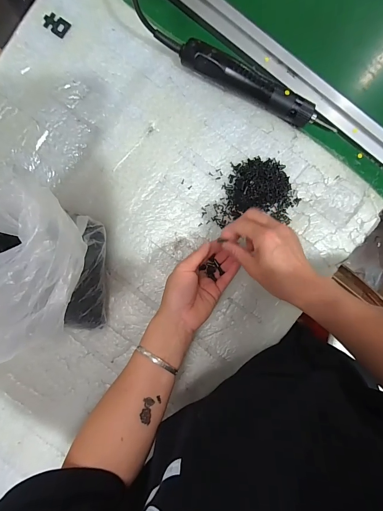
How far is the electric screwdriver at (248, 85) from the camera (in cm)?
40.5
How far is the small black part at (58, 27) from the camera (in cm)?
43.6
